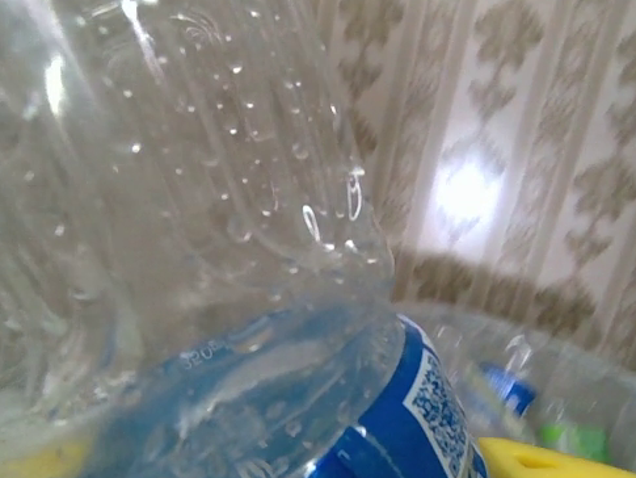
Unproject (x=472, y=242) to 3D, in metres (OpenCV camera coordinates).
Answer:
(0.176, 0.004, 0.594)

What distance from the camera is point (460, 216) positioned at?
23.18 inches

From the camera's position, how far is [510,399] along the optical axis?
0.45m

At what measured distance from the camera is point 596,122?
54.7 cm

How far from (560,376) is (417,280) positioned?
185 millimetres

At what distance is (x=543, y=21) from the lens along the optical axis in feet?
1.75

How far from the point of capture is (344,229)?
0.59m

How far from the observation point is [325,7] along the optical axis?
1.822 ft

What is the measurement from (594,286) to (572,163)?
0.14 m

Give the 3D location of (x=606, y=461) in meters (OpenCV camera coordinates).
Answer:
(0.246, 0.190, 0.434)

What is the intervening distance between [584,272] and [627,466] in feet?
0.74

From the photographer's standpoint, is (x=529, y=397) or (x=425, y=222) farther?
(x=425, y=222)

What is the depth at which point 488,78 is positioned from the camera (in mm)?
552

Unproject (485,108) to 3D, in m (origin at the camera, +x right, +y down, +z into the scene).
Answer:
(0.178, -0.138, 0.559)

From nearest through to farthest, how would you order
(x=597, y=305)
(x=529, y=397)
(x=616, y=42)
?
1. (x=529, y=397)
2. (x=616, y=42)
3. (x=597, y=305)

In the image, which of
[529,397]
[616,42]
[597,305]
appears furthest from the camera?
[597,305]

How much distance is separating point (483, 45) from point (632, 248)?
10.77 inches

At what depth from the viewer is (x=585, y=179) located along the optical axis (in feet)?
1.84

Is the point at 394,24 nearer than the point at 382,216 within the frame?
Yes

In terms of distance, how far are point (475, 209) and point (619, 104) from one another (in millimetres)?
173

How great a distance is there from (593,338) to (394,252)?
25.1cm

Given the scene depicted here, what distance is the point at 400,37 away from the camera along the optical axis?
55.4cm

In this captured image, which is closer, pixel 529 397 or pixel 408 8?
pixel 529 397
